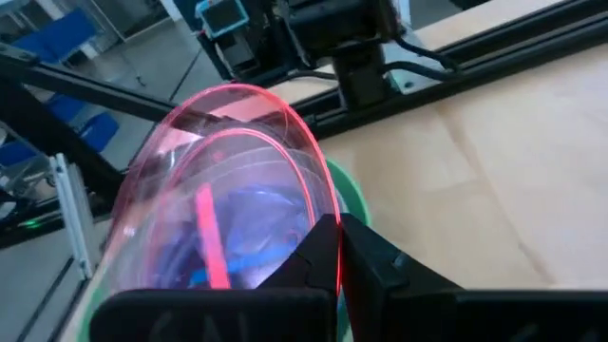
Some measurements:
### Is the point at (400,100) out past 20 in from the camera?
no

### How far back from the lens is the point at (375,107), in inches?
13.0 in

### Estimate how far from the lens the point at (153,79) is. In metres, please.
3.835 m

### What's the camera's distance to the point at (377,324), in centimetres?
6.5 cm

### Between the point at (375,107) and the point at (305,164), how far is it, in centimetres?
22.2 cm

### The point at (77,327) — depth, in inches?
12.0 in

